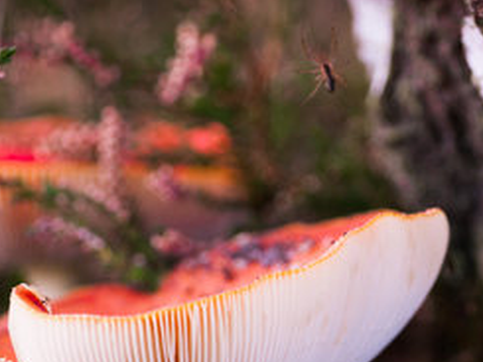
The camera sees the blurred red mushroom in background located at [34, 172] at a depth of 0.31 m.
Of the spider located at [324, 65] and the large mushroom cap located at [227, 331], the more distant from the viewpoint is the spider.
